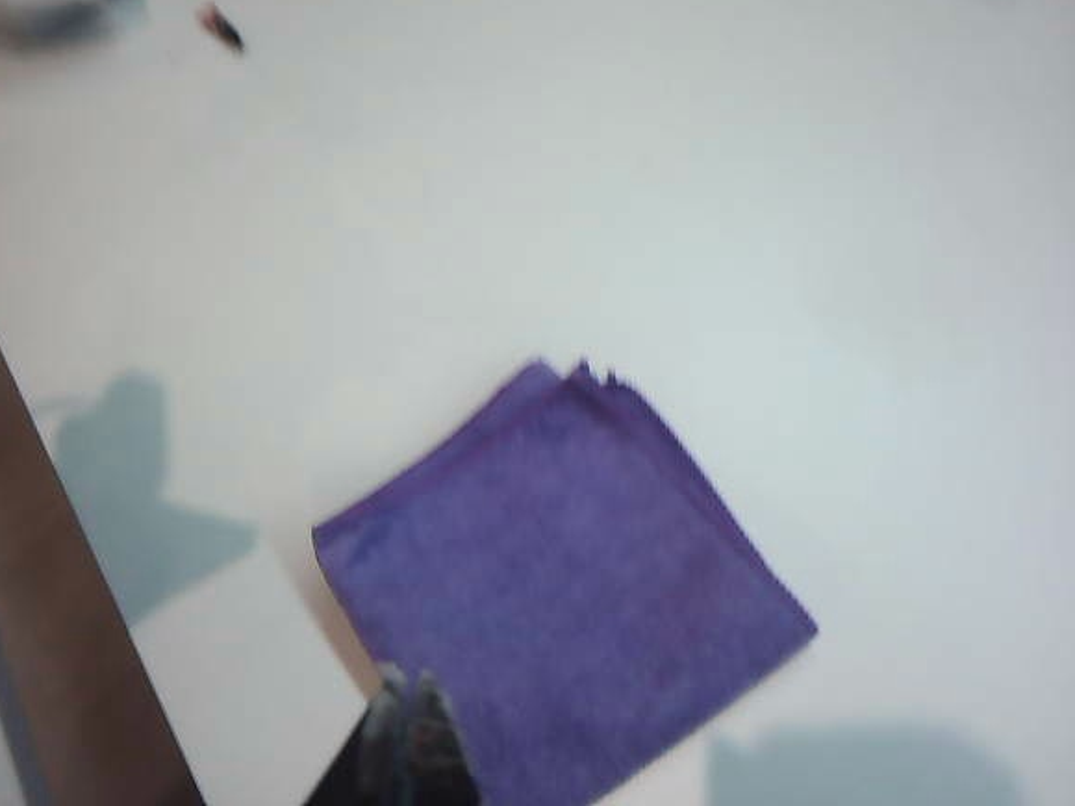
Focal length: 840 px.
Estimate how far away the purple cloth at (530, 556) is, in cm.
35.0
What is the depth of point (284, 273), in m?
0.482
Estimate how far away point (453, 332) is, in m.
0.439
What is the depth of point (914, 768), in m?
0.308
